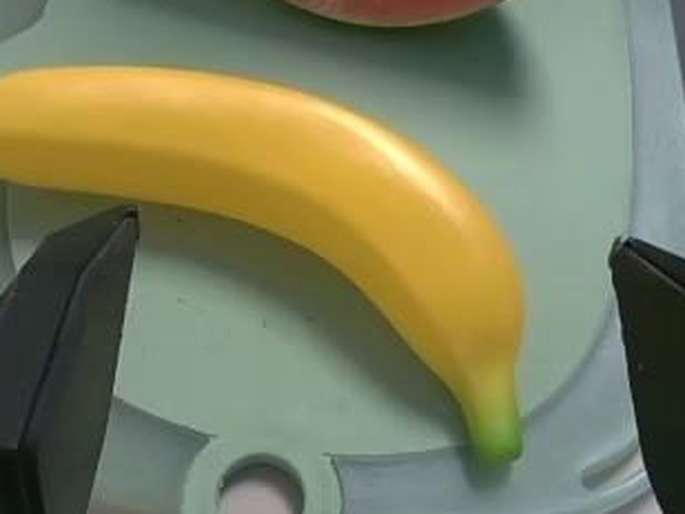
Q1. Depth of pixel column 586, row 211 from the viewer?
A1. The range from the camera to pixel column 586, row 211 is 25.5 cm.

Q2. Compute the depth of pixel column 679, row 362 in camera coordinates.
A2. Pixel column 679, row 362 has a depth from the camera of 10.9 cm.

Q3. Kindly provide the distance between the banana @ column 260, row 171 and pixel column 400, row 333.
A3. The vector from the banana @ column 260, row 171 to pixel column 400, row 333 has a length of 5.4 cm.

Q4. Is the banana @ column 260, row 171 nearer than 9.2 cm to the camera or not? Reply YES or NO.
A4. NO.

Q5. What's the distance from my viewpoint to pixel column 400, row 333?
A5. Pixel column 400, row 333 lies at roughly 22.0 cm from the camera.

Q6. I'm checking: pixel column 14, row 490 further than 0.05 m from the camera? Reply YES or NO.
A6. YES.

